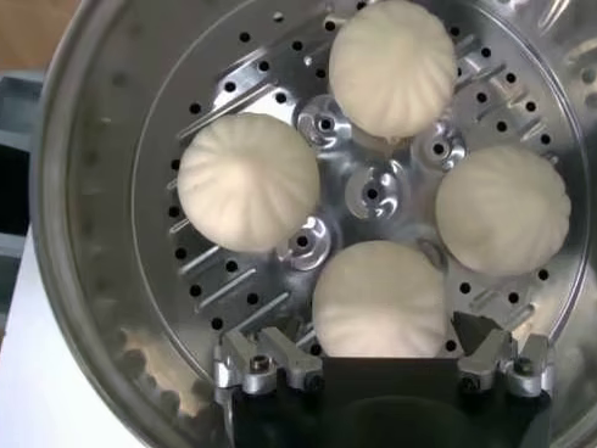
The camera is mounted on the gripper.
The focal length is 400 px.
**Question:** Estimate the steamed bun's real width, not how big it looks in the image. (Unit: inches) No need to be exact. Reply in plain English.
**Answer:** 3 inches

